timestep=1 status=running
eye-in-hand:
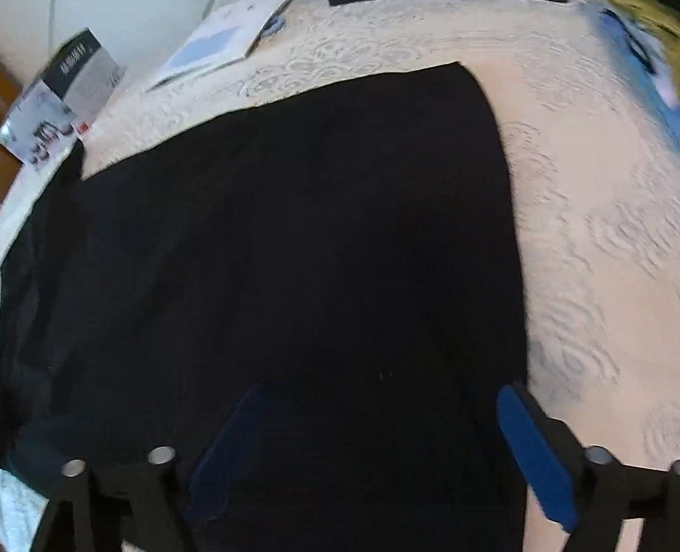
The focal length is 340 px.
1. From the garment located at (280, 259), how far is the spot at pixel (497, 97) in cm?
17.9
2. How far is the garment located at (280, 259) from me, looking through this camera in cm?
18.2
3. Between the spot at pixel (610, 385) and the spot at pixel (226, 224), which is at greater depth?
spot at pixel (226, 224)
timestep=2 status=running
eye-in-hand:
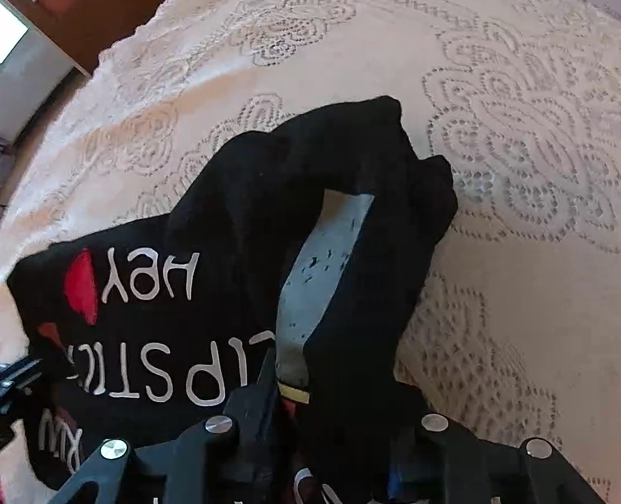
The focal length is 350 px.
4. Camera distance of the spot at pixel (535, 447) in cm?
6.0
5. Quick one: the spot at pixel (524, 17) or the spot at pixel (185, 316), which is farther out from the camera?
spot at pixel (524, 17)
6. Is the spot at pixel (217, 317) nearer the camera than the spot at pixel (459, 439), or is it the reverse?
spot at pixel (459, 439)
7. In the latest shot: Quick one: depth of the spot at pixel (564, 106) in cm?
12.3
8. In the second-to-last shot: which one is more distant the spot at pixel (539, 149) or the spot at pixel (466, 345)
spot at pixel (539, 149)
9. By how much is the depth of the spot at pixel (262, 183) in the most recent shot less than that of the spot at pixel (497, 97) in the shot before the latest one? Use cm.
8.6
